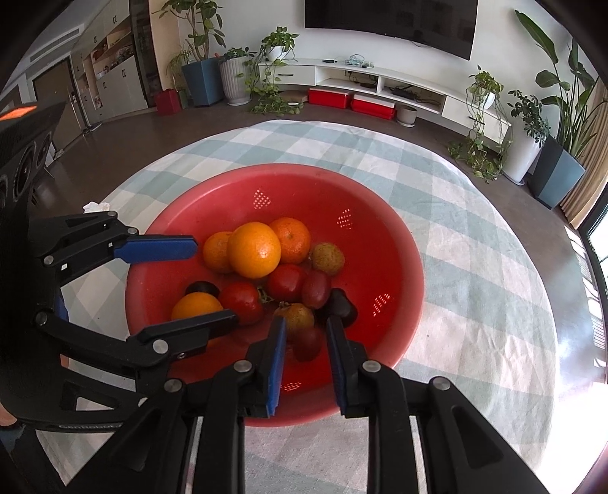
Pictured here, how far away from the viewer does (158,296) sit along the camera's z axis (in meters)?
0.14

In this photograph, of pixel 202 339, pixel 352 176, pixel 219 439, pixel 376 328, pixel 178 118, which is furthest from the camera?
pixel 178 118

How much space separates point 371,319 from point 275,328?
0.07 meters

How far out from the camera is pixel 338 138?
33.9cm

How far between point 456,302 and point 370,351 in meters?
0.12

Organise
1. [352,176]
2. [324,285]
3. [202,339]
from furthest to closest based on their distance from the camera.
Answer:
[352,176] > [324,285] > [202,339]

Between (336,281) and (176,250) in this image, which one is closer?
(176,250)

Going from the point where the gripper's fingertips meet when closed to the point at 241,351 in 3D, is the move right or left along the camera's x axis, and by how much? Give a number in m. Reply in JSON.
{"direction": "left", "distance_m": 0.044}

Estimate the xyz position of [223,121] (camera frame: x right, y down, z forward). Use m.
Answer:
(-0.667, -1.167, 1.563)

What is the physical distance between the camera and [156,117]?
6.324 ft

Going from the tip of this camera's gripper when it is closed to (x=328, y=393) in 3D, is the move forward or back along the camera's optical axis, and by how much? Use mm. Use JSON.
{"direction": "back", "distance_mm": 35}

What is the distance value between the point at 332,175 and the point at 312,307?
111mm

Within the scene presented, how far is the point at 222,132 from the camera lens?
4.720 feet

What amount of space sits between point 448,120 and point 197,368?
7.398 feet

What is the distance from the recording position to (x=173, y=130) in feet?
5.17

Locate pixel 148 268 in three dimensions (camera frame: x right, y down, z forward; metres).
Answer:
(-0.108, 0.003, 0.135)

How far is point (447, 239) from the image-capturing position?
0.22m

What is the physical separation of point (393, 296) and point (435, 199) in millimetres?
197

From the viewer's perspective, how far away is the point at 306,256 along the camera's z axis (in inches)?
7.45

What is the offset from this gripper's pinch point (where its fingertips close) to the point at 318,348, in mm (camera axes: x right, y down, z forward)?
(8, 18, 13)

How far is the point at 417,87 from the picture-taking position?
130.2cm

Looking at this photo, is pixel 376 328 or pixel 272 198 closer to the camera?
pixel 376 328

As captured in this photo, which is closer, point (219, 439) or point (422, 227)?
point (219, 439)

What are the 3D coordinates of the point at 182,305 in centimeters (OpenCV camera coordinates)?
(-7.7, 2.6, 13.1)

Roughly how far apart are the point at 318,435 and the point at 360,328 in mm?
80

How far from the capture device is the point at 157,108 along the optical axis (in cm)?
182.1

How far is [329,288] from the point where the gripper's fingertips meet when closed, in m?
0.04
